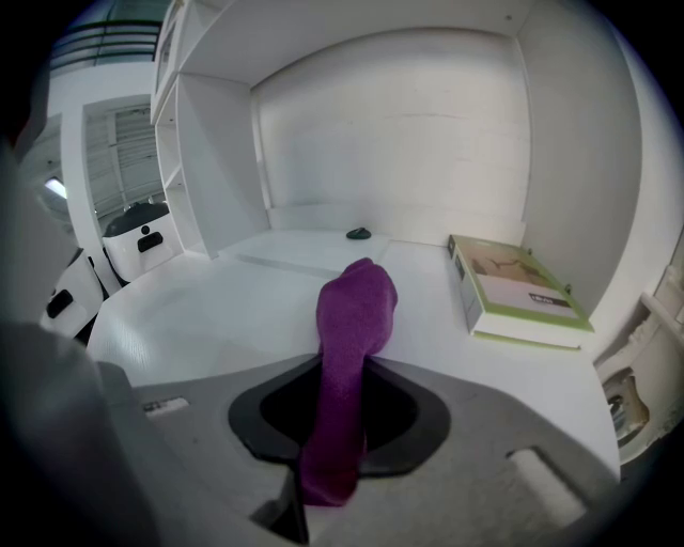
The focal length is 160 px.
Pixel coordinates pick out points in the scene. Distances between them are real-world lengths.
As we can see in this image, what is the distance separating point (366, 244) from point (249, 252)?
0.25 meters

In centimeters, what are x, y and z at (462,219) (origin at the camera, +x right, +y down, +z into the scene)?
(23.7, -11.4, 27.7)

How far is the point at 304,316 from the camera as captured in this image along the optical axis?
0.556 ft

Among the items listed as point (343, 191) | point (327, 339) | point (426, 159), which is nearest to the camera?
point (327, 339)

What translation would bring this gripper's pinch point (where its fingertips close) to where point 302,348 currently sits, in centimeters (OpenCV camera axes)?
(-3.1, 1.2, 2.8)

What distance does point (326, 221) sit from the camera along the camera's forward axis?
0.41 m

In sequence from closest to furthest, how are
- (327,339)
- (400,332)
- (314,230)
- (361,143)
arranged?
1. (327,339)
2. (400,332)
3. (361,143)
4. (314,230)

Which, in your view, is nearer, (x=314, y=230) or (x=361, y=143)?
(x=361, y=143)

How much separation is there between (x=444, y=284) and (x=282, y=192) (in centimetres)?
48.7

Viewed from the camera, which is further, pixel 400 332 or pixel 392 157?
pixel 392 157

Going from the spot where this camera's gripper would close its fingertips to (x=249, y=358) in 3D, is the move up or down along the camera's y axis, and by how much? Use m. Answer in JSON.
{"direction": "down", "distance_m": 0.022}

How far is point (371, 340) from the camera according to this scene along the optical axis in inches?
4.04

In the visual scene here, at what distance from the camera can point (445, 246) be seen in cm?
31.2

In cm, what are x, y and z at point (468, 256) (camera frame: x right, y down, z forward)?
(17.9, -2.7, 20.1)

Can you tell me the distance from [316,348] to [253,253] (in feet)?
0.88

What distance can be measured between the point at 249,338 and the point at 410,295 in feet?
0.61

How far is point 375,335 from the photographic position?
10.5cm

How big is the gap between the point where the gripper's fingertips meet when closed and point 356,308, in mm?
34

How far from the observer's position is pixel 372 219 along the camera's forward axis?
360 mm

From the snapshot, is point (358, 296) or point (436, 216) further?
point (436, 216)

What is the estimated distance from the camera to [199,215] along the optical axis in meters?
0.29

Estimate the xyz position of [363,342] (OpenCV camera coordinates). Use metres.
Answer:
(0.012, 0.043, 0.099)

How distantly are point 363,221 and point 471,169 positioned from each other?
258 millimetres

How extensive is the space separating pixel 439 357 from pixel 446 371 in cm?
1.3

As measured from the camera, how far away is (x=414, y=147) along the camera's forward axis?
26.3 cm

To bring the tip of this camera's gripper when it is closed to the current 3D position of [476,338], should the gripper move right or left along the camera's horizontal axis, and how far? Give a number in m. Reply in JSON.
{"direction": "right", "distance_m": 0.131}

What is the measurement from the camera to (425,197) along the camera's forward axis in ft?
0.98
